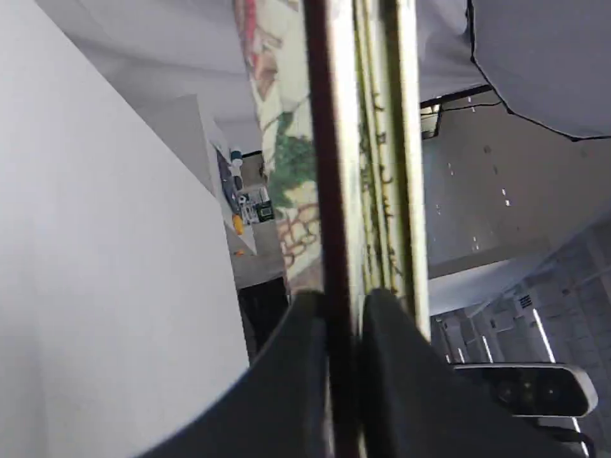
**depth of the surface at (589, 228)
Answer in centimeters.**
Depth: 473.8 centimeters.

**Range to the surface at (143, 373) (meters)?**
Somewhere near 0.404 meters.

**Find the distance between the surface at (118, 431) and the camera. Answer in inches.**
I'd estimate 13.8 inches.

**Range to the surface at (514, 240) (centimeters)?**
The depth is 499.6 centimeters.

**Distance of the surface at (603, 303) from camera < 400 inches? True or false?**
True

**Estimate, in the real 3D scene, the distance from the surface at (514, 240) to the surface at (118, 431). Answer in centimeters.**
The distance is about 503.9 centimeters.

